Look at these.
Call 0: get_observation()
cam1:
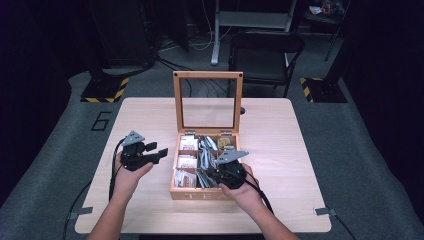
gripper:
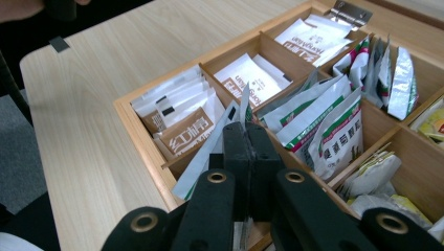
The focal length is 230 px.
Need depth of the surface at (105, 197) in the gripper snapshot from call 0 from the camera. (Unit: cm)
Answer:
21.8
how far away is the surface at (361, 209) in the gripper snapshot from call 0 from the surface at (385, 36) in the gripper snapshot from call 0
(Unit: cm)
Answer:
15.2
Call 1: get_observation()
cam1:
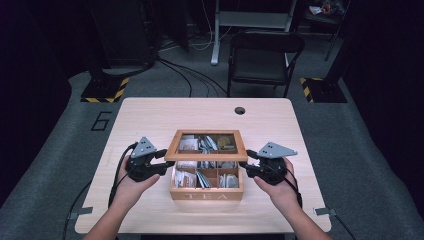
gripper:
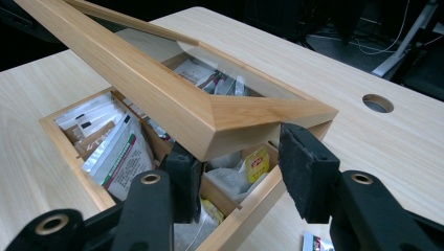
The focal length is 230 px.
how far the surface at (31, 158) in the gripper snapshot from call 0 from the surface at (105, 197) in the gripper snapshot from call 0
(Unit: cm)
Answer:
110.3
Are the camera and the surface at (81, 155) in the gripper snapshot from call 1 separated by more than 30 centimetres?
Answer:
No.
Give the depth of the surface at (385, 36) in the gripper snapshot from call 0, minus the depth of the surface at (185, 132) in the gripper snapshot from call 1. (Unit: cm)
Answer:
11.5
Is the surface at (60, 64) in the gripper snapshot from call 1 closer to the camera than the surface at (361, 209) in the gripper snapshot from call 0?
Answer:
No.
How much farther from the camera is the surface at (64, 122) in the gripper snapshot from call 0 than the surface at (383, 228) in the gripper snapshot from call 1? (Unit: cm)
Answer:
23.0
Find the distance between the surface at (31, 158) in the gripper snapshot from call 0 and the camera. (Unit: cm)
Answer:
102.2
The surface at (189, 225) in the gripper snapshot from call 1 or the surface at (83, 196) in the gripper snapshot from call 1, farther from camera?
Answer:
surface at (83, 196) in the gripper snapshot from call 1
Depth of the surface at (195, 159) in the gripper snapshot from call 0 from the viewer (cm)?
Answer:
12.6
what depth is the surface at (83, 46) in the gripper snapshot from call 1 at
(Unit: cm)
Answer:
12.6
